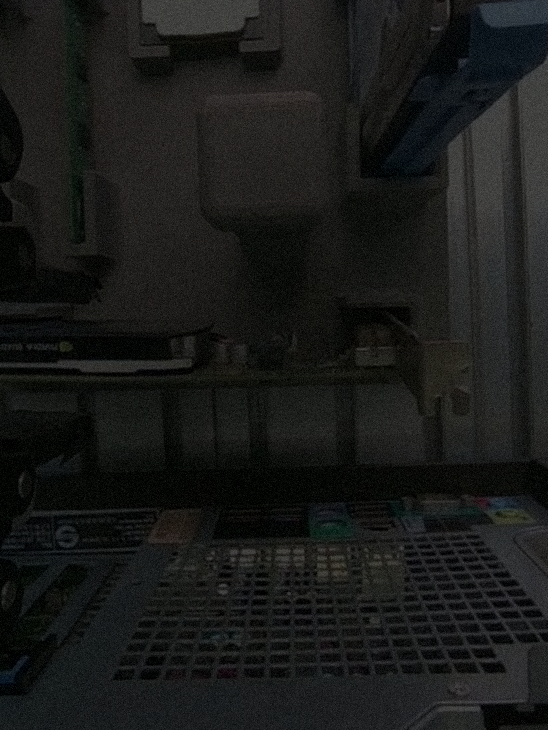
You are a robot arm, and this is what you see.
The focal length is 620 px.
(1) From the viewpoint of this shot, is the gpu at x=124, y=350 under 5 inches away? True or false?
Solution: false
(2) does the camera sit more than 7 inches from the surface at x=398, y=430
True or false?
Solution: true
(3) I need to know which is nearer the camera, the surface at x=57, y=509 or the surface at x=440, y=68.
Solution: That would be the surface at x=440, y=68.
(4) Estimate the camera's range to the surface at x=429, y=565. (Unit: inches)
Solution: I'd estimate 8.1 inches.
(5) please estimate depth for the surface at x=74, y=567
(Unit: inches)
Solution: Somewhere near 10.6 inches.
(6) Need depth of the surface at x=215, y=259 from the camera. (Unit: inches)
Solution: 10.8 inches, roughly.
